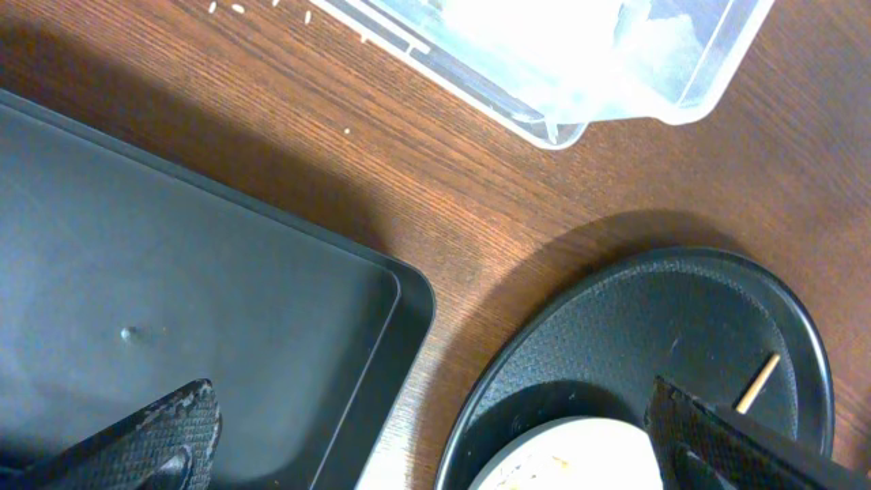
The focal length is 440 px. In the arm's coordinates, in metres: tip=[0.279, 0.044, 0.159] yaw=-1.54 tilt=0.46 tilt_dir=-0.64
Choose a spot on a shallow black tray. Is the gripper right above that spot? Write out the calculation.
Shallow black tray: at (165, 285)
Going straight down, the gripper lands at: (350, 274)
Gap right in the picture ≈ -0.096 m
Gap up in the picture ≈ -0.001 m
Picture right, in the arm's axes = (cos(yaw), sin(yaw)) = (cos(-1.54), sin(-1.54)) = (0.031, -1.000)
Picture up, in the arm's axes = (-sin(yaw), cos(yaw)) = (1.000, 0.031)
Move = gap right * picture right + gap up * picture up = -0.096 * (0.031, -1.000) + (-0.001) * (1.000, 0.031) = (-0.004, 0.096) m
New position = tip + move = (0.279, 0.044) + (-0.004, 0.096) = (0.275, 0.140) m
Distance to move = sqrt((-0.004)^2 + 0.096^2) = 0.096 m
Lined up (within 0.02 m)? 0.096 >= 0.02, so no
